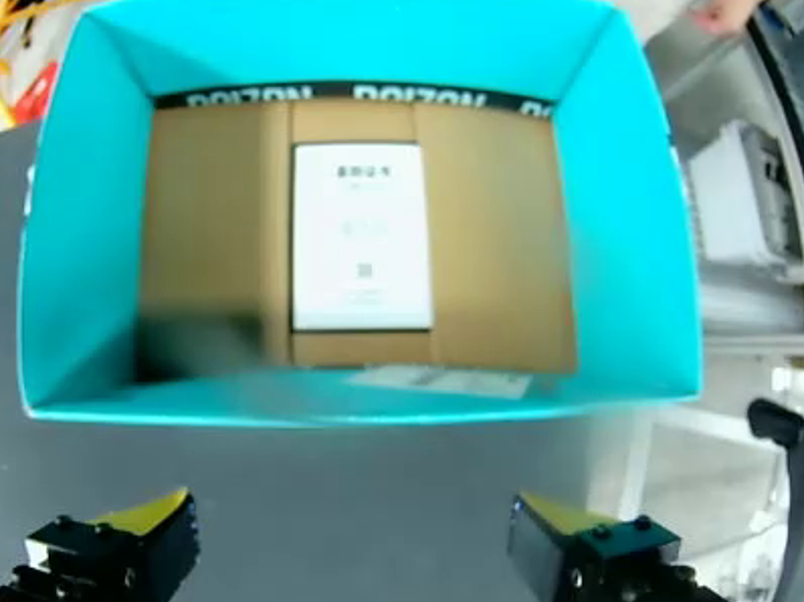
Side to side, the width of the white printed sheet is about 11.1 cm.
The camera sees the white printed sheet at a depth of 34.5 cm.
